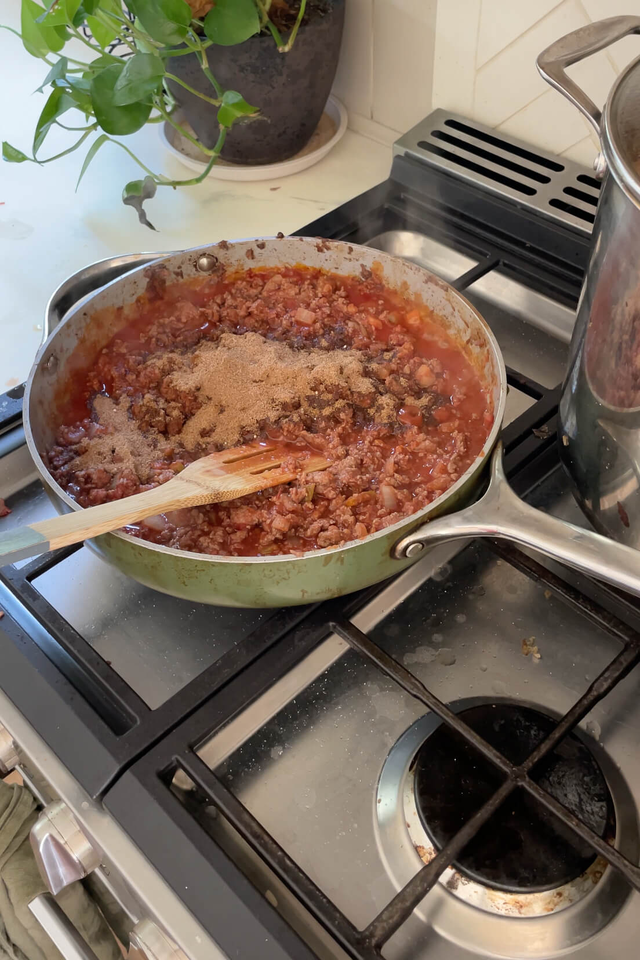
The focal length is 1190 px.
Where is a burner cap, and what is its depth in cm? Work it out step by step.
Location: (521, 817)
Opposite edges: (429, 736), (592, 861)
Apparent size = √((592 − 429)² + (861 − 736)²) = 205 px
True size ≈ 10.5 cm
Distance from the camera = focal length × true size ÷ apparent size = 1190 × 10.5 ÷ 205 = 61.0 cm
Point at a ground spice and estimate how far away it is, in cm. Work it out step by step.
Location: (268, 387)
Opposite edges: (172, 385), (371, 379)
Apparent size = √((371 − 172)² + (385 − 379)²) = 199 px
True size ≈ 12.4 cm
Distance from the camera = focal length × true size ÷ apparent size = 1190 × 12.4 ÷ 199 = 74.2 cm
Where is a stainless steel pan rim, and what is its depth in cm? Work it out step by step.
Location: (304, 555)
Opposite edges: (28, 440), (500, 428)
Apparent size = √((500 − 28)² + (440 − 428)²) = 472 px
True size ≈ 24.9 cm
Distance from the camera = focal length × true size ÷ apparent size = 1190 × 24.9 ÷ 472 = 62.8 cm
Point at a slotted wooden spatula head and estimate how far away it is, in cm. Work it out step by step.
Location: (239, 473)
Opposite edges: (151, 491), (327, 460)
Apparent size = √((327 − 151)² + (491 − 460)²) = 179 px
True size ≈ 10.1 cm
Distance from the camera = focal length × true size ÷ apparent size = 1190 × 10.1 ÷ 179 = 67.1 cm
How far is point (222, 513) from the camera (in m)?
0.680
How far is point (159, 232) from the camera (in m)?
0.918
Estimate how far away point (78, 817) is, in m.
0.599
